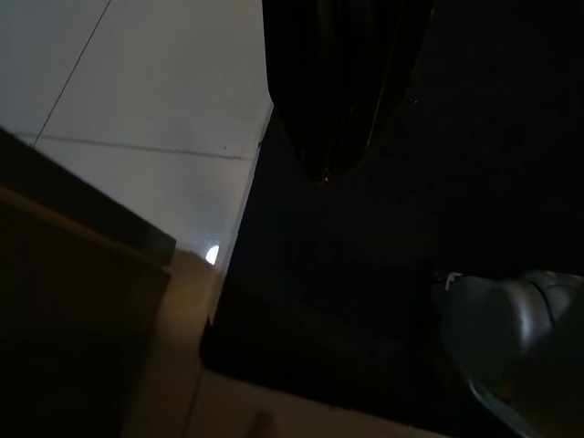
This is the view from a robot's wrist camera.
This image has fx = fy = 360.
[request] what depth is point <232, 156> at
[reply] I'd estimate 30 inches.
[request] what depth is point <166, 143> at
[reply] I'd estimate 31 inches.
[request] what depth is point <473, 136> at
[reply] I'd estimate 27 inches.
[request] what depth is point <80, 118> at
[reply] I'd estimate 34 inches.
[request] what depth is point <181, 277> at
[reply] I'd estimate 26 inches.
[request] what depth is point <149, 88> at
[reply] I'd estimate 34 inches.
